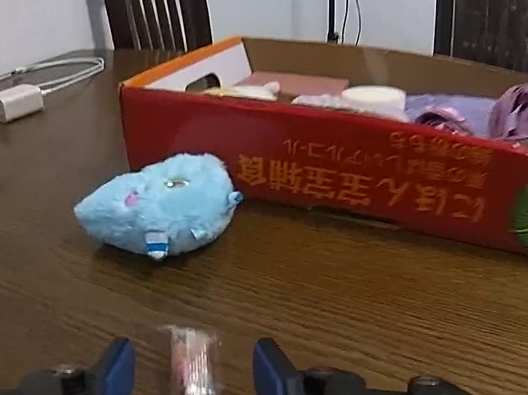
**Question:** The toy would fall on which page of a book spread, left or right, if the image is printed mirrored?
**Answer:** right

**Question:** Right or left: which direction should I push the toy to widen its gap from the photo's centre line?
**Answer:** left

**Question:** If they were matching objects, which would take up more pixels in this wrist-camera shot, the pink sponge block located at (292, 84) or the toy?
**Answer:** the toy

